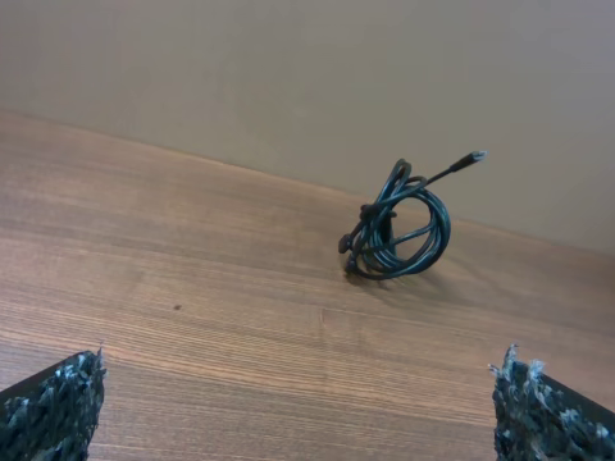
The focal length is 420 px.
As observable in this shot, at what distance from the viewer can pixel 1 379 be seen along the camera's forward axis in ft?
0.823

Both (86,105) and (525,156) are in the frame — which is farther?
(525,156)

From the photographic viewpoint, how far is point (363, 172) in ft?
2.077

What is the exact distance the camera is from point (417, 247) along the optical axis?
0.546 metres

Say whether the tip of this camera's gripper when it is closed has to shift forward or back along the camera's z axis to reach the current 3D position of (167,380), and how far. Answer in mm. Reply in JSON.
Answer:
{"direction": "forward", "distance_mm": 186}

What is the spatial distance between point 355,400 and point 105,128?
513mm

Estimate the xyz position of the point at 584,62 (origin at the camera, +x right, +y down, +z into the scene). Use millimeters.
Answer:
(369, -224, 550)

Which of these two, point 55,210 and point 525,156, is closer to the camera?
point 55,210

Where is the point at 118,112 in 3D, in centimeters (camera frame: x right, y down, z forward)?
(-26.7, -16.7, 58.4)

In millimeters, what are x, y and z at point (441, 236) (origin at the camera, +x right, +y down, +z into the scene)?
(132, 6, 412)

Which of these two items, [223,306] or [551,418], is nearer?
[551,418]

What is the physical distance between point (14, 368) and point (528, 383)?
0.295m

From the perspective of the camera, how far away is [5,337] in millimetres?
276

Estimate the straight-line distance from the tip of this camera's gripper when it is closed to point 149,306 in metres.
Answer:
0.271

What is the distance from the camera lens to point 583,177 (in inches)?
25.08

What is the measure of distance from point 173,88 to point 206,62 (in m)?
0.061

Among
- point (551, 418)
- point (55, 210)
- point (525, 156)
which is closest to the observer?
point (551, 418)

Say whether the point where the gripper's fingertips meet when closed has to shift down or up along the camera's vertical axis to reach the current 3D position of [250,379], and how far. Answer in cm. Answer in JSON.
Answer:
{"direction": "down", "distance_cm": 7.4}

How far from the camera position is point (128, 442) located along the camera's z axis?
0.787 feet

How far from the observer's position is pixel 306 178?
25.20 inches

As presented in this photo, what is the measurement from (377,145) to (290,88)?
0.150m

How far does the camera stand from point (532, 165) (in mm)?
628

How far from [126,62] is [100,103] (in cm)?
7.2

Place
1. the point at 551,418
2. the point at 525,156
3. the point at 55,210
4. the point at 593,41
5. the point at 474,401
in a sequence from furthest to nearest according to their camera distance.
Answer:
the point at 525,156
the point at 593,41
the point at 55,210
the point at 474,401
the point at 551,418

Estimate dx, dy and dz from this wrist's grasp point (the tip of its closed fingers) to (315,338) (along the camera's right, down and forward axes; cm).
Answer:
(0.8, 5.8, 25.8)

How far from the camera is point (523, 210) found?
66.8 centimetres

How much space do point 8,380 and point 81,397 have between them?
0.222 m
